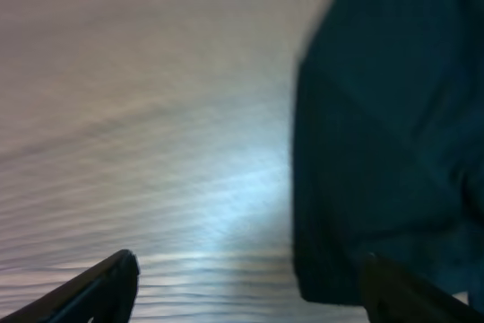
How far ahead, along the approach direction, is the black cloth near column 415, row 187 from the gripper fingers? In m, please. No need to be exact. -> 0.11m
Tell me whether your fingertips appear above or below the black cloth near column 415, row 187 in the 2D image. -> below
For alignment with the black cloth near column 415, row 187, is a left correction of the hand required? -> no
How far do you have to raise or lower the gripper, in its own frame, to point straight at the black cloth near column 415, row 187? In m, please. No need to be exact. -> down: 0.04m
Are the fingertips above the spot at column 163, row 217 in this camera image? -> no
